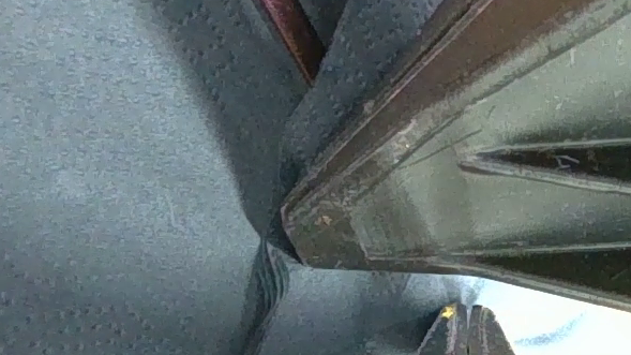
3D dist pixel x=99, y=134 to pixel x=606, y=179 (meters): 0.064
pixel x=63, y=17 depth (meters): 0.092
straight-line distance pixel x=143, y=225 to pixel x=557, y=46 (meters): 0.063
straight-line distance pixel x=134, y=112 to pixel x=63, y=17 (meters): 0.014
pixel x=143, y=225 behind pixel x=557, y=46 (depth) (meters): 0.037
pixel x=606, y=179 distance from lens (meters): 0.080
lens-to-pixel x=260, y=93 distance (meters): 0.111
